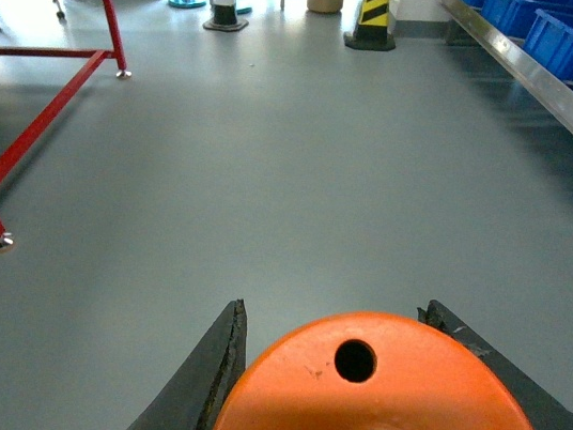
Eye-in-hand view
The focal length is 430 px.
Distance of point (222, 390) from the lens? (in centimeters)
Approximately 7.1cm.
Distance of point (315, 338) relative to point (16, 175)? (in centimeters)
Approximately 197.1cm.
Please tell me the depth of point (249, 408) as seen from the camera. (in centimeters)
Approximately 6.1cm.
Straight-line distance, the orange cap at (381, 408) to point (527, 20)? (in centimeters)
Approximately 246.0cm.
